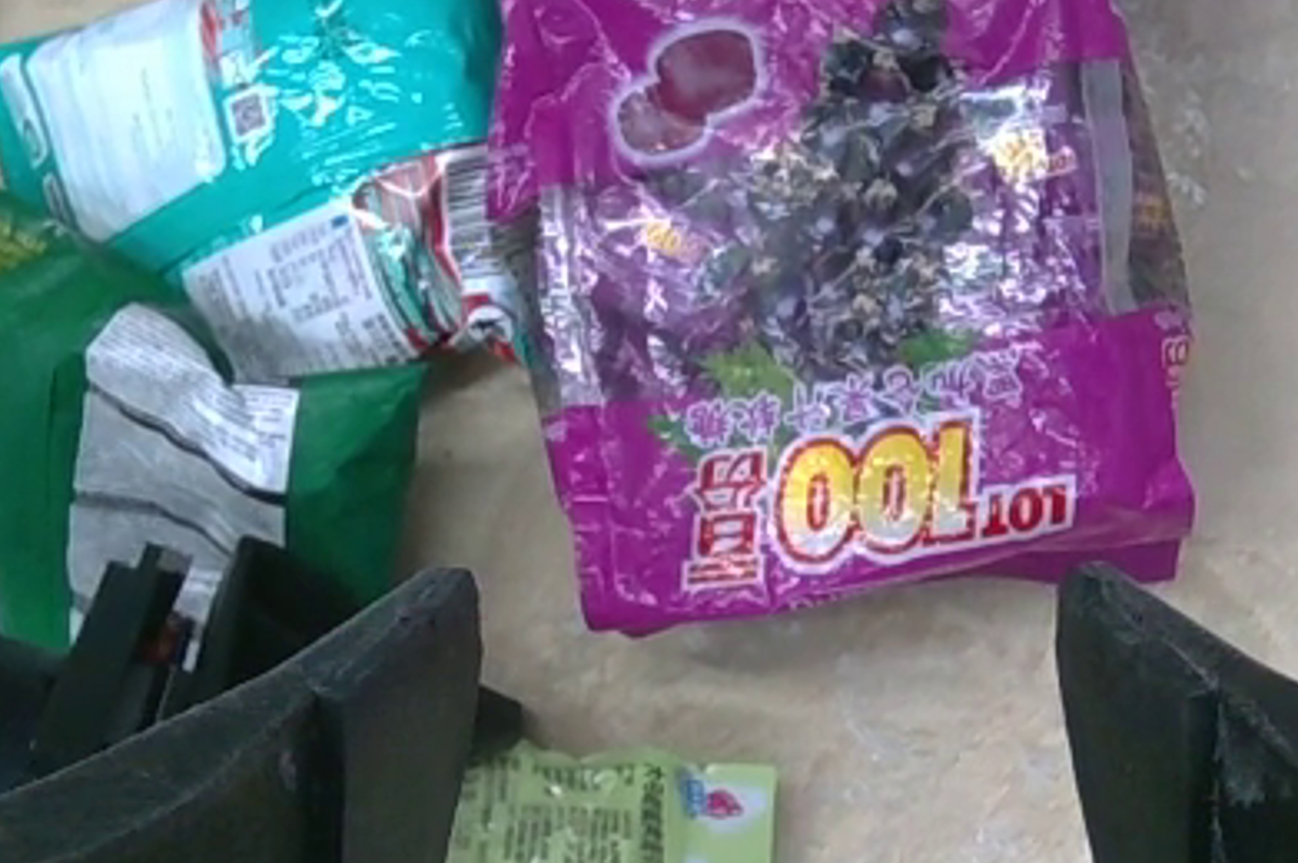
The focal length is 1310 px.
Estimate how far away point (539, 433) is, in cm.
34.0
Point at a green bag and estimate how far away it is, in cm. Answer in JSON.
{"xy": [28, 419], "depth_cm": 31.4}
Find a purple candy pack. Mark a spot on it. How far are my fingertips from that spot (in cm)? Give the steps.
Where the fingertips would meet: pixel (766, 591), depth: about 15.0 cm
Purple candy pack: pixel (831, 154), depth: about 26.8 cm
Forward = object depth - fingertip depth = 26.8 - 15.0 = 11.8 cm
Right of the fingertips: about 1.3 cm
Down from the fingertips: about -7.7 cm
Distance = sqrt(forward^2 + right^2 + down^2) = sqrt(11.8^2 + 1.3^2 + (-7.7)^2) = 14.1 cm
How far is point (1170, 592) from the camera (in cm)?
30.6
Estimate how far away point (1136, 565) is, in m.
0.292
